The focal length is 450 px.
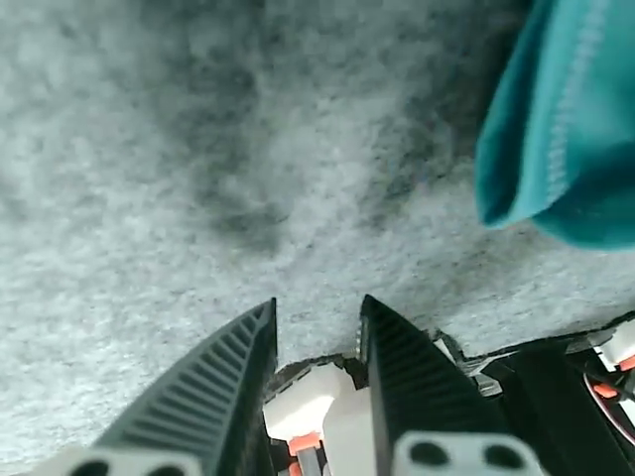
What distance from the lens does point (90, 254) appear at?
106 mm

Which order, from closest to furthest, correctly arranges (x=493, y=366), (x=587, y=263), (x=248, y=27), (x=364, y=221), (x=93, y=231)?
(x=248, y=27)
(x=93, y=231)
(x=364, y=221)
(x=587, y=263)
(x=493, y=366)

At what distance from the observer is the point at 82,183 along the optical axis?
3.50 inches

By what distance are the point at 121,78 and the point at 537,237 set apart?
0.141 metres

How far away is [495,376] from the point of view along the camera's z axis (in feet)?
0.920

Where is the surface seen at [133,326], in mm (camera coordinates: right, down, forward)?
(-56, 27, 137)

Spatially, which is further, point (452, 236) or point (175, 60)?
point (452, 236)

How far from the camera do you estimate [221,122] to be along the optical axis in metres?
0.085

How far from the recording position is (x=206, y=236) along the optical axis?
11.1 cm

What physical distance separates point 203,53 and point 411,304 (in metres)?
0.130

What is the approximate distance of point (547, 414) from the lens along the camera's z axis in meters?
0.250

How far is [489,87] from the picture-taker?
3.78 inches

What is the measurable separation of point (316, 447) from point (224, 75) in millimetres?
218

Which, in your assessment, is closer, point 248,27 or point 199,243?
point 248,27

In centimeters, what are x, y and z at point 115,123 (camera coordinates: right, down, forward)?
(-3.6, -2.1, 8.0)

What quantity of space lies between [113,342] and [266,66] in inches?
4.12

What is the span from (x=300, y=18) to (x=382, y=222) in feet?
0.214

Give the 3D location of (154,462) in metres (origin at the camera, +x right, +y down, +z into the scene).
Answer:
(-0.026, 0.035, 0.071)

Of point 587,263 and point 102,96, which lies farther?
point 587,263

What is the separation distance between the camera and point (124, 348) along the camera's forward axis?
147 mm

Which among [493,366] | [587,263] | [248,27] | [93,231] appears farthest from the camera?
[493,366]

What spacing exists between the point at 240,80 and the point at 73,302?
0.259 feet

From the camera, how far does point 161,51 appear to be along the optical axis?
0.072 m
